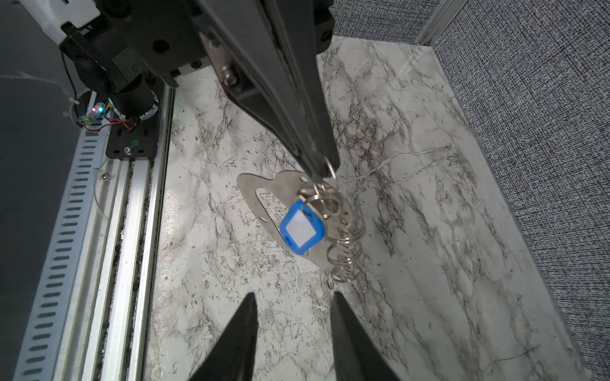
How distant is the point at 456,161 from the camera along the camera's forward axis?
0.497 m

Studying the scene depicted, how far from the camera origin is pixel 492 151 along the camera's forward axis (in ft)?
1.754

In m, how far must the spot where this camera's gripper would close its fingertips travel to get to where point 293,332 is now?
0.267

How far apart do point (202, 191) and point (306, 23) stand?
0.339 meters

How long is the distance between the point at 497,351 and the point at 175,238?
0.553 m

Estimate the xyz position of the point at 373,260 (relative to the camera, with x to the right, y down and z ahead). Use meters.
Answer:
(0.136, 0.128, 0.374)

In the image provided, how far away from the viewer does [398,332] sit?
33.8 centimetres

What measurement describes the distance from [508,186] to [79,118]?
883mm

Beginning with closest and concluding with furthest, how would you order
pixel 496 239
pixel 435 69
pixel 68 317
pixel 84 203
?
pixel 68 317 < pixel 84 203 < pixel 496 239 < pixel 435 69

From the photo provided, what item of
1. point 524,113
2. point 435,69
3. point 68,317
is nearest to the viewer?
point 68,317

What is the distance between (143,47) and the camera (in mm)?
90

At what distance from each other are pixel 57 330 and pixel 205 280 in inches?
6.89

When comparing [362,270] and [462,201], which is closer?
[362,270]

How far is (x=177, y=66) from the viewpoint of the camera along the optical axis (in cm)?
10.7

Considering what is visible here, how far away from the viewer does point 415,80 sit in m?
0.580

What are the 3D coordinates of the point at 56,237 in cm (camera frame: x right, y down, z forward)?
(-33.8, 7.2, 30.1)

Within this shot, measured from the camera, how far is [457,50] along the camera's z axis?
0.614 metres

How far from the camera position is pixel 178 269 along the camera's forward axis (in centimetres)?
31.4

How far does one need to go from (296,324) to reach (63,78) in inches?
22.46

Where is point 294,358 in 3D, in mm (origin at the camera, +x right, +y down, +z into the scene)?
(-2, 232, 301)

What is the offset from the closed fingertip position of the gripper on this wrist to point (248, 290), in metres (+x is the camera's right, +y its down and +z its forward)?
(-0.070, 0.101, 0.227)

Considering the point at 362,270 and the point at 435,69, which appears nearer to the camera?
the point at 362,270

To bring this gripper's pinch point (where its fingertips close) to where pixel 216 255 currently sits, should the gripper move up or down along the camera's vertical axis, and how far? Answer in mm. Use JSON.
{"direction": "down", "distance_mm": 55}

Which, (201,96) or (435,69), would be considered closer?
(201,96)

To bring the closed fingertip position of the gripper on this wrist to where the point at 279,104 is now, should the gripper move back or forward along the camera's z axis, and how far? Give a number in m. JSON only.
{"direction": "back", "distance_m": 0.022}

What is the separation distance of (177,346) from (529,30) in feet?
2.820

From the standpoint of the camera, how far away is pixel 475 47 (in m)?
0.569
